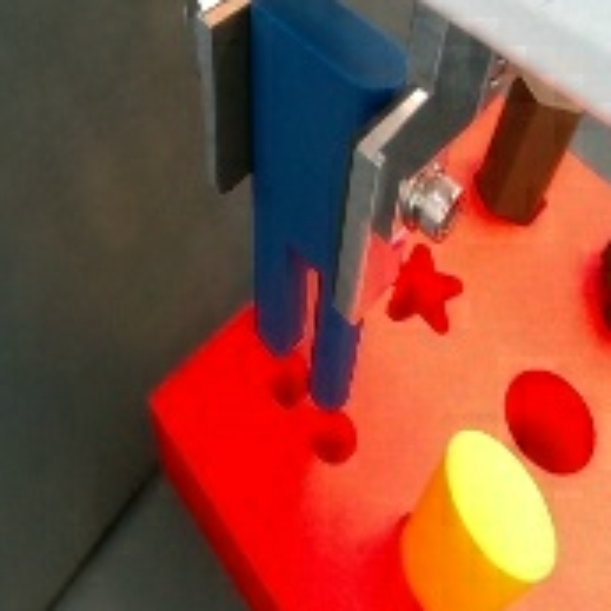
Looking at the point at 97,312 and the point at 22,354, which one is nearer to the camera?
the point at 22,354

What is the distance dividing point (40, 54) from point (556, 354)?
0.750 ft

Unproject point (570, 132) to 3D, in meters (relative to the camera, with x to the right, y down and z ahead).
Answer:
(0.111, -0.054, 0.243)

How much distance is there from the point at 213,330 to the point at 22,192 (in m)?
0.097

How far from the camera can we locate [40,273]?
0.210m

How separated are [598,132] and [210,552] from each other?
0.330m

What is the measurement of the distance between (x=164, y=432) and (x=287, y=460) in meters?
0.049

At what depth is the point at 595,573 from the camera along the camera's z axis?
198 millimetres

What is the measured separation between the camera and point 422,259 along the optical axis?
10.09 inches

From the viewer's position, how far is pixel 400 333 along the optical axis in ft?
0.777

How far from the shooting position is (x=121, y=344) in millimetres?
233

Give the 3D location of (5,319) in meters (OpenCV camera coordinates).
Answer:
(-0.114, 0.004, 0.201)

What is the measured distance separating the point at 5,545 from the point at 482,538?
0.564 ft

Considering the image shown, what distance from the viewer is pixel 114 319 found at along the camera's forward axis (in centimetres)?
23.1

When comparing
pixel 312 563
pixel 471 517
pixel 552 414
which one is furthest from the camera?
pixel 552 414

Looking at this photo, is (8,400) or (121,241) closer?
(8,400)

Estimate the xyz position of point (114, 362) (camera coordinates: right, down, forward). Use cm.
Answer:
(-8.2, 1.8, 23.1)

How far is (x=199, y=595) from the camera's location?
0.744 feet

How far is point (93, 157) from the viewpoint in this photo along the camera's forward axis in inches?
8.82

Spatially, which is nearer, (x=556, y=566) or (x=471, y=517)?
(x=471, y=517)

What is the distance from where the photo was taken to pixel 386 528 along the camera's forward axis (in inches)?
7.80

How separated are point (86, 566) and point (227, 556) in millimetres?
64

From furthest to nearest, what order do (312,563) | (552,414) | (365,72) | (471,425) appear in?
1. (552,414)
2. (471,425)
3. (312,563)
4. (365,72)
